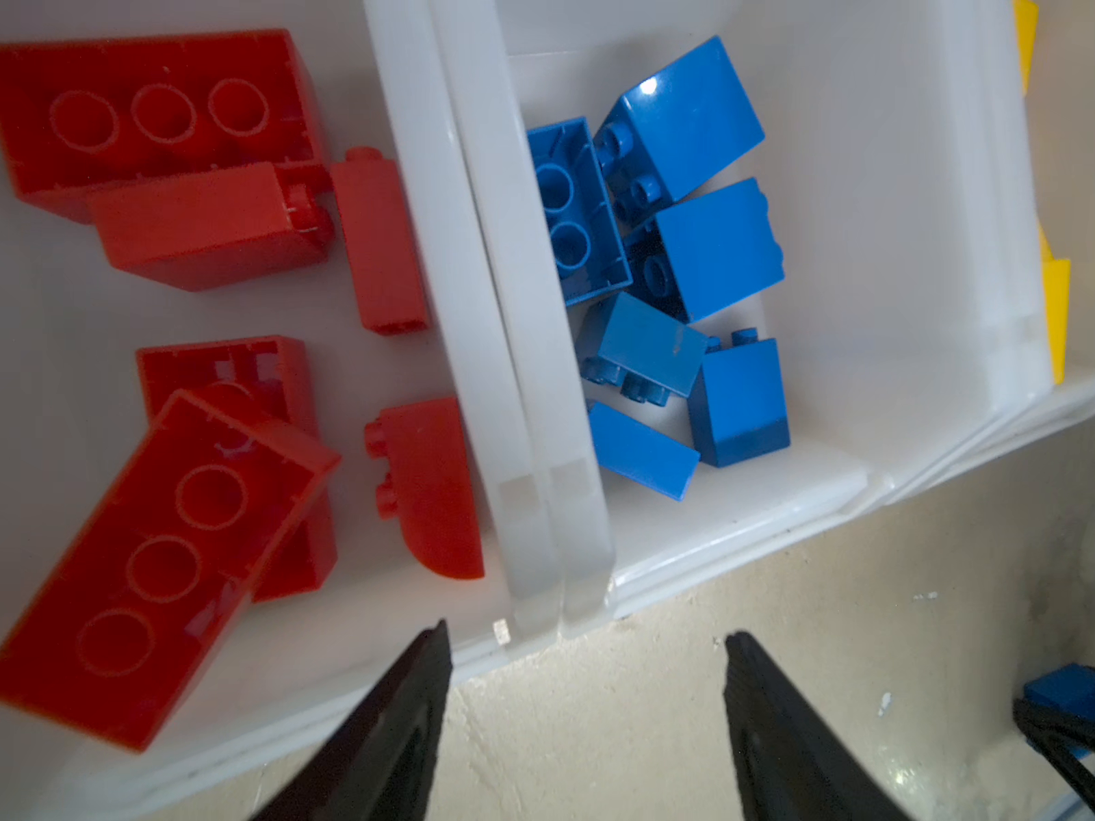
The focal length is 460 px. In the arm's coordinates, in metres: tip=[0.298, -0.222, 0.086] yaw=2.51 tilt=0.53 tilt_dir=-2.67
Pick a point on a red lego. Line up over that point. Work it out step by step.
Red lego: pixel (427, 494)
Going straight down, the gripper lands at: (532, 550)
Offset right in the picture: about -0.033 m
Offset up in the picture: about 0.028 m
Picture right, in the arm's axes = (cos(yaw), sin(yaw)) = (cos(2.51), sin(2.51)) = (-0.807, 0.590)
Picture up, in the arm's axes = (-sin(yaw), cos(yaw)) = (-0.590, -0.807)
Move = offset right * picture right + offset up * picture up = -0.033 * (-0.807, 0.590) + 0.028 * (-0.590, -0.807) = (0.010, -0.042) m
Goal = tip + move = (0.298, -0.222) + (0.010, -0.042) = (0.308, -0.264) m
Distance to move = sqrt(0.010^2 + (-0.042)^2) = 0.043 m
Already lined up (within 0.02 m)? 0.043 >= 0.02, so no
